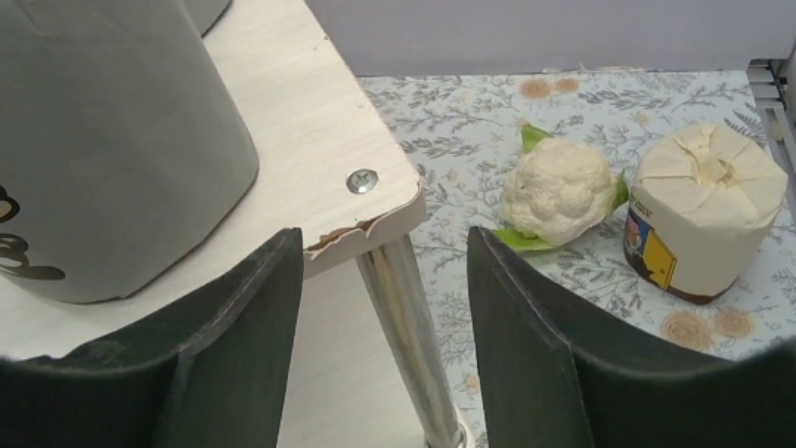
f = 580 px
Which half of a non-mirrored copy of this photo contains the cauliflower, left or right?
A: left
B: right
B
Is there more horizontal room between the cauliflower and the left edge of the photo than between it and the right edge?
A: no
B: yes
B
